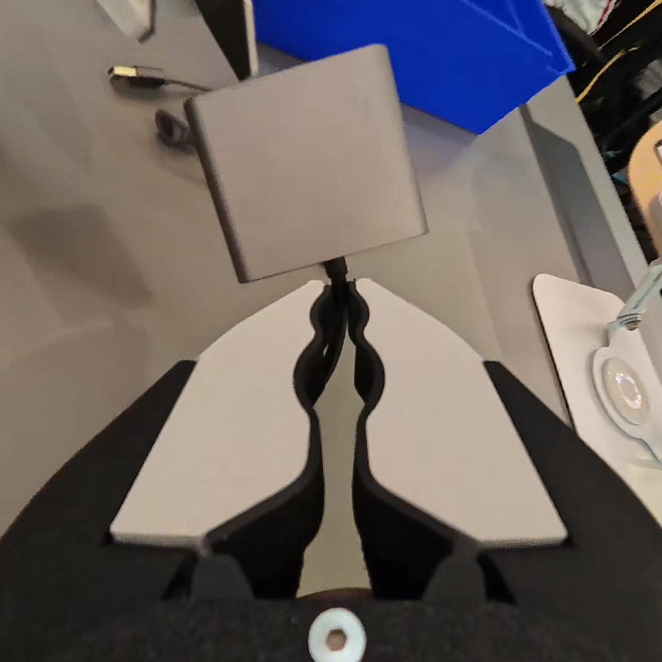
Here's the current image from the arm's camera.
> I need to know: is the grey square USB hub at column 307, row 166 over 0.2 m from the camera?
No
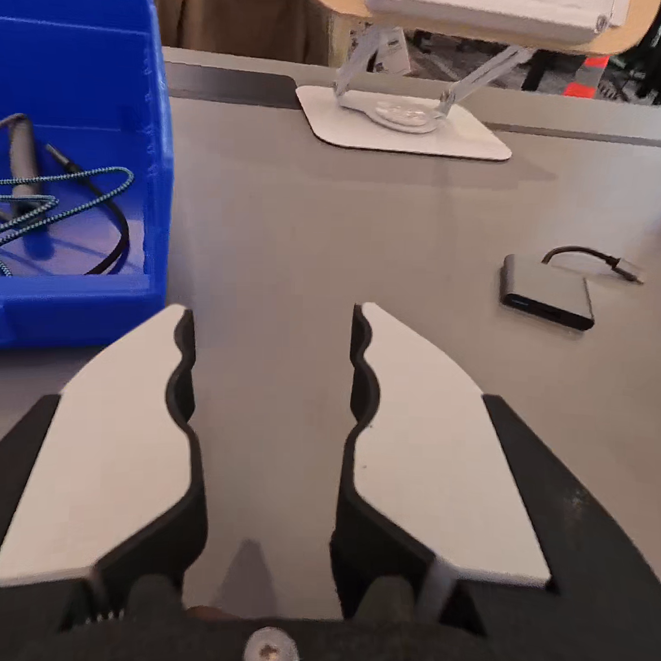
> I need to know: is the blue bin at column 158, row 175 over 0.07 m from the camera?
Yes
